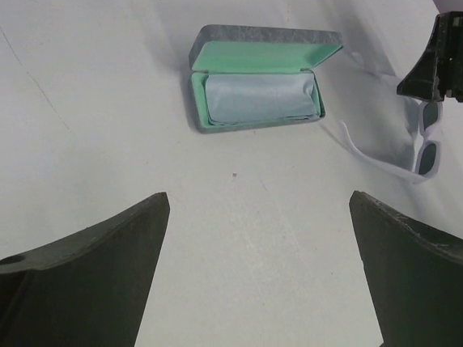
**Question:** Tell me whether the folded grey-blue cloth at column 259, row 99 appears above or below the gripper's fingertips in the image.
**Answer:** above

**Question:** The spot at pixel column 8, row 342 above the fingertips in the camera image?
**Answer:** no

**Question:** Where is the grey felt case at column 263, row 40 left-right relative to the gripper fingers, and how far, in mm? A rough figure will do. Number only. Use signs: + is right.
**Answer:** 4

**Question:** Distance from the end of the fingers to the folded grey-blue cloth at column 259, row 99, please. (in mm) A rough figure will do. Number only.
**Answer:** 238

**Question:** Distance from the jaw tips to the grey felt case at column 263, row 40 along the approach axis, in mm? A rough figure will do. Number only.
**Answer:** 193

